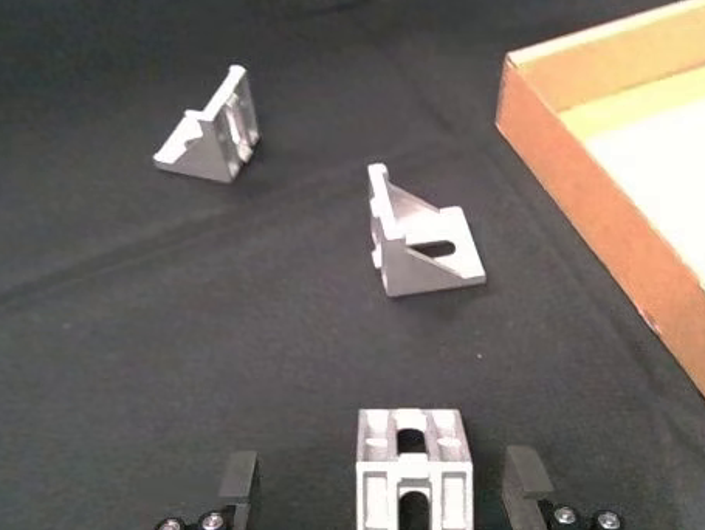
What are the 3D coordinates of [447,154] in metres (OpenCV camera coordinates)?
(0.045, -0.053, 0.292)

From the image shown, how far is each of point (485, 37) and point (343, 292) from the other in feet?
0.61

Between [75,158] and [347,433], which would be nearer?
[347,433]

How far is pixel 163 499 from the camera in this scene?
0.20 m

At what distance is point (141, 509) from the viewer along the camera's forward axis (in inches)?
8.01

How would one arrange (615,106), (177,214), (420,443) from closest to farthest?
(420,443) < (177,214) < (615,106)

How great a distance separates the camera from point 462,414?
218 millimetres

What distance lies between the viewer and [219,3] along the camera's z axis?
0.37 m

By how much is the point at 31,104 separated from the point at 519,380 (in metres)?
0.28

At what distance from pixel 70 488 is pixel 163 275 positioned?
0.295 ft

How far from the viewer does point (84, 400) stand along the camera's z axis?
22.6cm

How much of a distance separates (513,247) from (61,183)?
213mm

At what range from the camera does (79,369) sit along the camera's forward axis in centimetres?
23.4

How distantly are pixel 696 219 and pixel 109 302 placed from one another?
0.25m

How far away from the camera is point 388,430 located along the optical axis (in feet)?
0.66

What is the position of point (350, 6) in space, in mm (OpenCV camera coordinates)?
(-1, -155, 364)

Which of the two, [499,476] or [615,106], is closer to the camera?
[499,476]

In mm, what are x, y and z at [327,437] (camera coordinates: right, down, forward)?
(-9, 61, 215)

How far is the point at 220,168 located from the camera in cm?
27.5

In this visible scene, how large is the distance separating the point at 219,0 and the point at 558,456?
1.049 ft

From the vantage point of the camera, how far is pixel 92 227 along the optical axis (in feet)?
0.90

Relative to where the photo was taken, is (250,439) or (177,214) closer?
(250,439)

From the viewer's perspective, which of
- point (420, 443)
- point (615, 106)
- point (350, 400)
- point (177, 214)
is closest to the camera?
point (420, 443)
